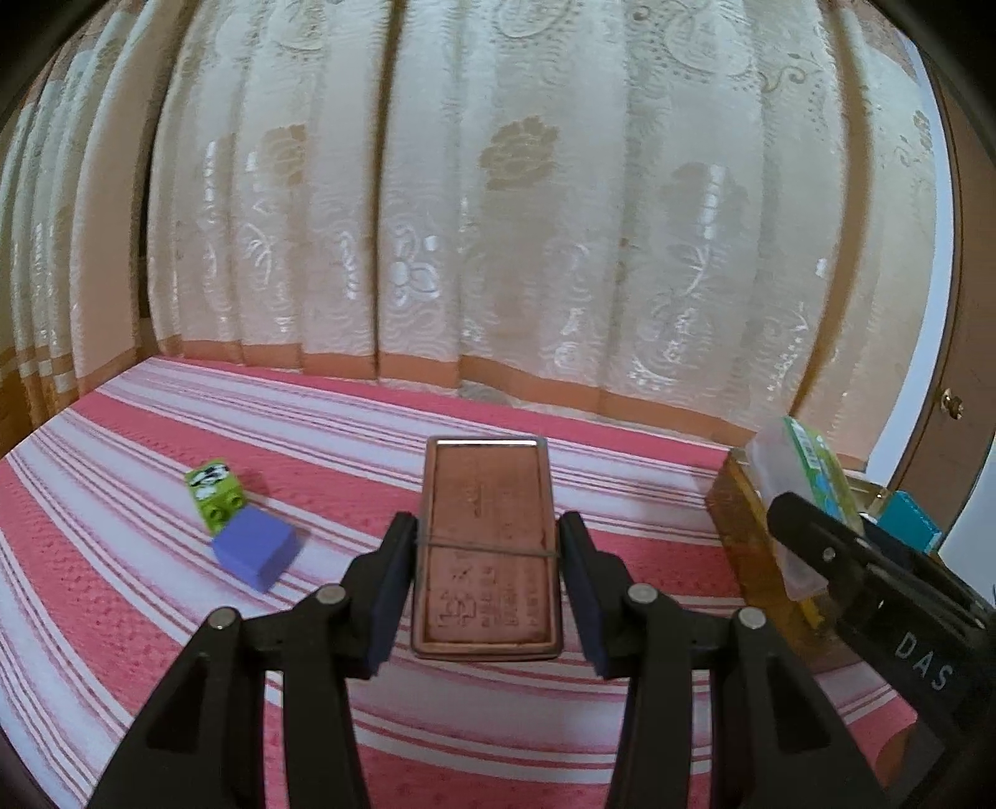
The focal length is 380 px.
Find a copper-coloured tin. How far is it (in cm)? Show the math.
Location: (489, 571)
Edges: (418, 548), (557, 548)
Apparent size = 557 - 418 = 139 px
True size ≈ 4.1 cm
Depth = focal length * true size / apparent size = 380 * 4.1 / 139 = 11.2 cm
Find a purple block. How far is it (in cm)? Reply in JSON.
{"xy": [257, 546], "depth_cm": 16.9}
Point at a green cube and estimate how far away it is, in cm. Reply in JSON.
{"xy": [216, 490], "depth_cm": 18.1}
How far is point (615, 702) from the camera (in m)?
0.14
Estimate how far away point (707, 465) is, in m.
0.36
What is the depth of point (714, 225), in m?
0.29
